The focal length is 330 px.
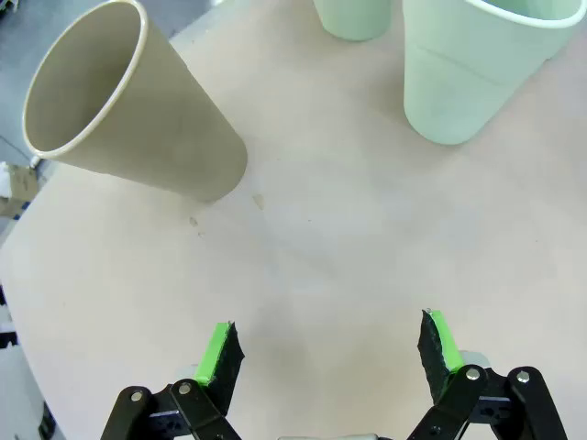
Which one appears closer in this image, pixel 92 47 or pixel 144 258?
pixel 92 47

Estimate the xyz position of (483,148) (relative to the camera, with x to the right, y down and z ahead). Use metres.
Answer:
(0.150, -0.062, 0.230)

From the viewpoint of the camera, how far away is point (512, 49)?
97 millimetres

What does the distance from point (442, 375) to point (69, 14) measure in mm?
2987

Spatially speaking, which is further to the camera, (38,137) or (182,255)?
(182,255)

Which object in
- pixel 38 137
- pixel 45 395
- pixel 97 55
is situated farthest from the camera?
pixel 45 395

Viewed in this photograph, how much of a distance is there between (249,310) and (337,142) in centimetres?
14.8

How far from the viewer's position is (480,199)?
0.744 ft

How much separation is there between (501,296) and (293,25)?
0.30 meters

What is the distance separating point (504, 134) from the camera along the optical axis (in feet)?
0.75

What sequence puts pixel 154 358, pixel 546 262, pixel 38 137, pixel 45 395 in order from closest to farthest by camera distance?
pixel 38 137 → pixel 546 262 → pixel 154 358 → pixel 45 395

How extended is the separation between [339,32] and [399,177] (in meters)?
0.14

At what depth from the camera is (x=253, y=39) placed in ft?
0.93

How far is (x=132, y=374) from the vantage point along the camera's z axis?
269 millimetres

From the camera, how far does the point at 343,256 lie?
244 mm

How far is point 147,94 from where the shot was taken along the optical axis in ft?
0.42

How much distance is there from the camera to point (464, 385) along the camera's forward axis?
0.256 ft

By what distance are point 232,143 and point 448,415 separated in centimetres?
21.5

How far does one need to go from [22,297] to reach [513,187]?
54.1 centimetres

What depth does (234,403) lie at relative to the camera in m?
0.25

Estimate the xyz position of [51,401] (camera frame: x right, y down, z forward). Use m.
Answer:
(-0.302, 0.219, 0.291)

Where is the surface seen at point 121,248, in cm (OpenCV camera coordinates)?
(-16.4, 2.2, 28.5)

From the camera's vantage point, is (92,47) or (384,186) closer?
(92,47)
